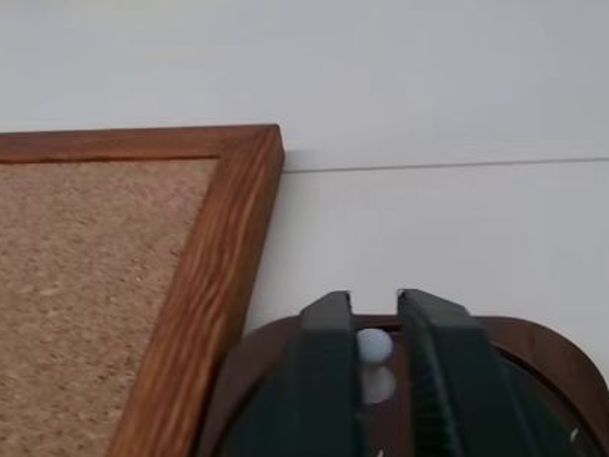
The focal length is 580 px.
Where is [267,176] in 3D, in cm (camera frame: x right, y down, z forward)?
(-1.2, -1.7, 19.2)

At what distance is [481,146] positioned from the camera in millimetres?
218

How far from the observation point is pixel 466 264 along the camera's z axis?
175mm

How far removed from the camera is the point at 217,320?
0.478 ft

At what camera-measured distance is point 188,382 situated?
133mm

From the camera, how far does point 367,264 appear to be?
0.178 m

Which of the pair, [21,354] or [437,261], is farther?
[437,261]

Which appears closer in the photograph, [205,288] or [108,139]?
[205,288]

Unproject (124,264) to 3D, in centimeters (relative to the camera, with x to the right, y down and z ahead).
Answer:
(-5.2, 1.1, 16.8)

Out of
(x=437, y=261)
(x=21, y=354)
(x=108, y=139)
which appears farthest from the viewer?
(x=108, y=139)

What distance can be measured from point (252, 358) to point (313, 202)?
77 mm

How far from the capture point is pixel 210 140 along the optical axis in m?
0.207

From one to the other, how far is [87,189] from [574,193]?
0.535ft

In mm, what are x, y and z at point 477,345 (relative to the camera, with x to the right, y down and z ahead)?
(23, 15, 75)

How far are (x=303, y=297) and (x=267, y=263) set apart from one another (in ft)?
0.062

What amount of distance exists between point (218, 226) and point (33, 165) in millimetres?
85

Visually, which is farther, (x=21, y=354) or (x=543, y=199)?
(x=543, y=199)

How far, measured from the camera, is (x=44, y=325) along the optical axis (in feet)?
0.504

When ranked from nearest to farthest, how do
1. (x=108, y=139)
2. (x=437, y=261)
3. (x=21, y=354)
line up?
(x=21, y=354) → (x=437, y=261) → (x=108, y=139)

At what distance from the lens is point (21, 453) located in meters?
0.126

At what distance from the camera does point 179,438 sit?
12.2 cm

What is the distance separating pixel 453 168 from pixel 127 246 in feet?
0.378

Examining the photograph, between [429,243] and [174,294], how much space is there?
8.0 centimetres
